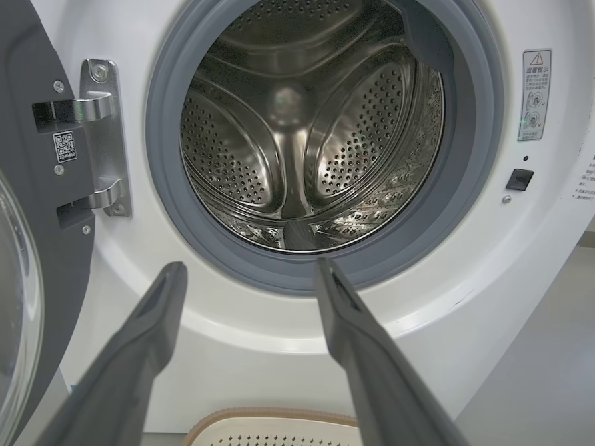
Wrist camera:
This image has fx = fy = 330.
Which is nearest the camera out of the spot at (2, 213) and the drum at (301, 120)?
The spot at (2, 213).
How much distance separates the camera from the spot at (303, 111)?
~59.3 centimeters.
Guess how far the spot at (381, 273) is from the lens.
~38.7 centimeters.
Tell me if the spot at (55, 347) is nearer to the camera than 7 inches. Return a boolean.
False
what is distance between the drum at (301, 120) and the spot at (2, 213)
~53.6 centimeters.
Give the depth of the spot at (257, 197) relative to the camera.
~67.1 centimeters.
